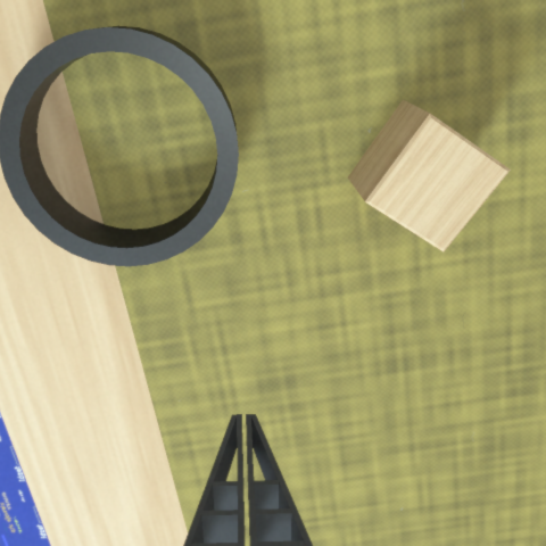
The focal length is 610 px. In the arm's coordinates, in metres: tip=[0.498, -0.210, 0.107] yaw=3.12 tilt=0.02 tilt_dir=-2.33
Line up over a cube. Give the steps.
Cube: at (425, 175)
Spot straight below the gripper: (237, 269)
Offset right in the picture ~ 0.071 m
Offset up in the picture ~ 0.052 m
Picture right, in the arm's axes = (cos(yaw), sin(yaw)) = (cos(3.12), sin(3.12)) = (-1.000, 0.022)
Picture up, in the arm's axes = (-sin(yaw), cos(yaw)) = (-0.022, -1.000)
Move = offset right * picture right + offset up * picture up = 0.071 * (-1.000, 0.022) + 0.052 * (-0.022, -1.000) = (-0.072, -0.050) m
Target = tip + move = (0.498, -0.210) + (-0.072, -0.050) = (0.426, -0.260) m
Distance to move = sqrt((-0.072)**2 + (-0.050)**2) = 0.088 m
Lined up before moving (within 0.02 m)? 0.088 >= 0.02, so no
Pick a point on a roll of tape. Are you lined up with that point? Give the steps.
Roll of tape: at (54, 205)
Spot straight below the gripper: (237, 269)
Offset right in the picture ~ -0.075 m
Offset up in the picture ~ 0.038 m
Picture right, in the arm's axes = (cos(yaw), sin(yaw)) = (cos(3.12), sin(3.12)) = (-1.000, 0.022)
Picture up, in the arm's axes = (-sin(yaw), cos(yaw)) = (-0.022, -1.000)
Move = offset right * picture right + offset up * picture up = -0.075 * (-1.000, 0.022) + 0.038 * (-0.022, -1.000) = (0.074, -0.040) m
Target = tip + move = (0.498, -0.210) + (0.074, -0.040) = (0.572, -0.250) m
Distance to move = sqrt(0.074**2 + (-0.040)**2) = 0.084 m
Lined up (within 0.02 m)? 0.084 >= 0.02, so no
